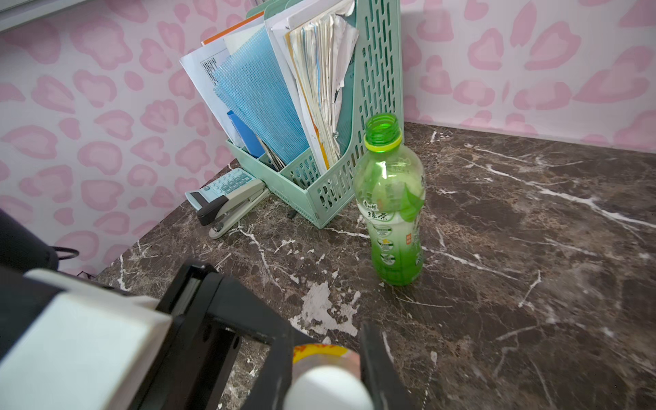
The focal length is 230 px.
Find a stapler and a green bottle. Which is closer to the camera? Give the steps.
Stapler: pixel (229, 197), depth ~ 48.1 cm
Green bottle: pixel (390, 185), depth ~ 19.6 cm
Depths: 19.6 < 48.1
Answer: green bottle
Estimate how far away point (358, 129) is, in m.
0.385
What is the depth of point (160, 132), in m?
0.571
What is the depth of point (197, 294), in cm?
12.1
